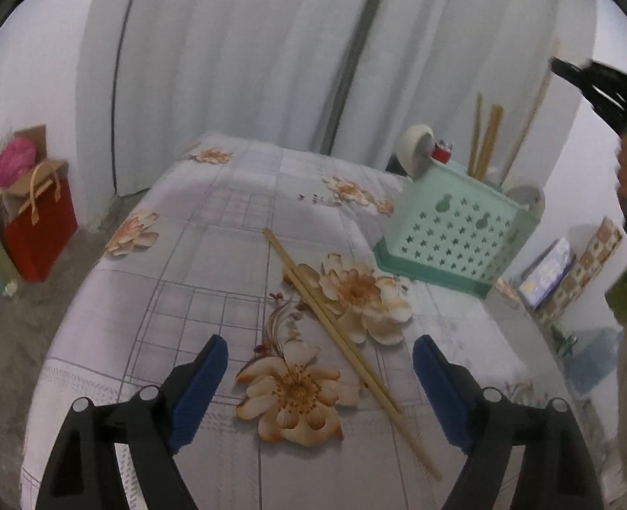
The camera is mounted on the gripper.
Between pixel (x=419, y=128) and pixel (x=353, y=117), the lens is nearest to pixel (x=419, y=128).
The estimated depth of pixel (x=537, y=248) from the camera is 123 cm.
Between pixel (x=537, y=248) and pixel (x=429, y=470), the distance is 171 cm.
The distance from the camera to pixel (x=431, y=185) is 24 cm.
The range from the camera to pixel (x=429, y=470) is 14 cm.
